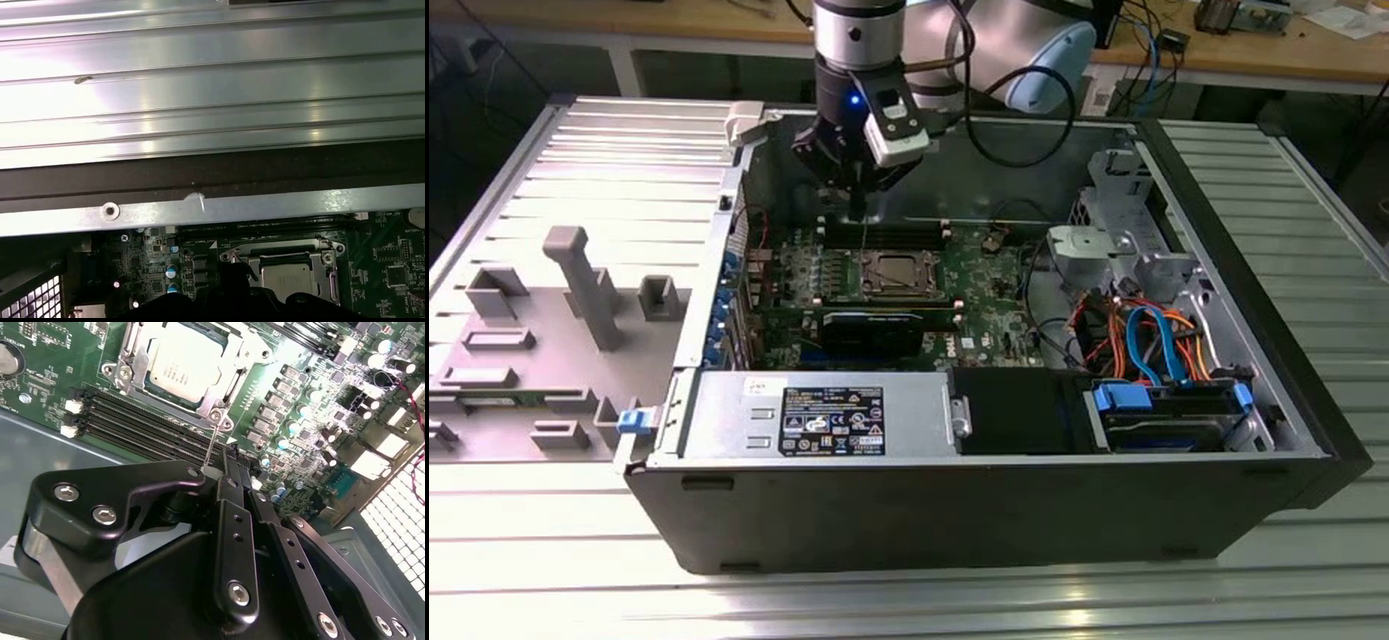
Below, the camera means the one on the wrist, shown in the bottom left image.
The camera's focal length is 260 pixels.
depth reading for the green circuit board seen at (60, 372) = 7 in
